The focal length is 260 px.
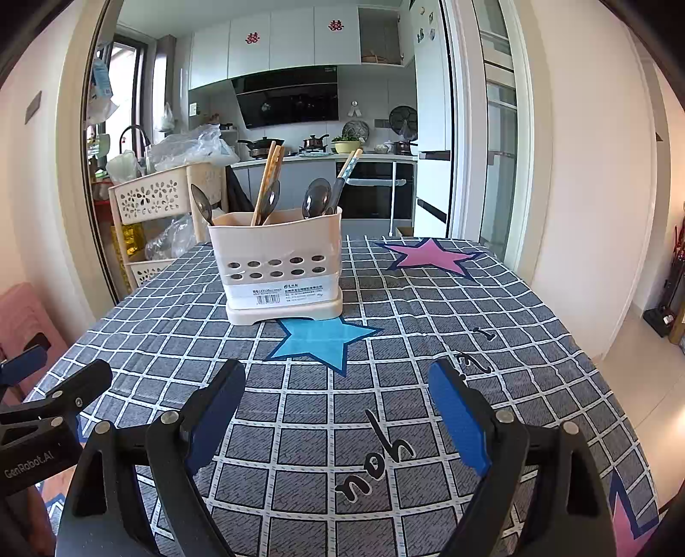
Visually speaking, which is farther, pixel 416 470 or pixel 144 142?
pixel 144 142

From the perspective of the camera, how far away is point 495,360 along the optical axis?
0.25 meters

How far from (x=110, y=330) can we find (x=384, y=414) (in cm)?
42.4

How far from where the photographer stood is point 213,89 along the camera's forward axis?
1.68 m

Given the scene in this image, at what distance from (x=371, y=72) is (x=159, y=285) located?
7.883 ft

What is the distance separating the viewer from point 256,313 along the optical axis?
320 millimetres

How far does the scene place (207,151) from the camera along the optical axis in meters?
0.66

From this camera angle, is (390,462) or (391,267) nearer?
(390,462)

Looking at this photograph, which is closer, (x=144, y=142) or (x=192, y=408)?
(x=192, y=408)

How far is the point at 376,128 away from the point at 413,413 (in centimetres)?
253.0

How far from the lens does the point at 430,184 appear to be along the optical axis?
1.21 m

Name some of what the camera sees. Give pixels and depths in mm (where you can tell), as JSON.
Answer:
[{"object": "blue star", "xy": [323, 339], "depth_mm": 300}, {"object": "floor", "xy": [642, 343]}]

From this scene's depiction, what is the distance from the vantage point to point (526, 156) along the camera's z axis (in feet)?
1.48

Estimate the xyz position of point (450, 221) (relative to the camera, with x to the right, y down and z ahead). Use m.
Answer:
(0.304, -0.189, 0.630)

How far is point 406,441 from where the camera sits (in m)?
0.18

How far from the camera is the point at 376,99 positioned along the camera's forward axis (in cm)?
196.1

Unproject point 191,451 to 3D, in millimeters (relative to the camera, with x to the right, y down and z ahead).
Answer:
(-41, 46, 57)

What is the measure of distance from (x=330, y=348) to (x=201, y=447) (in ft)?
0.74
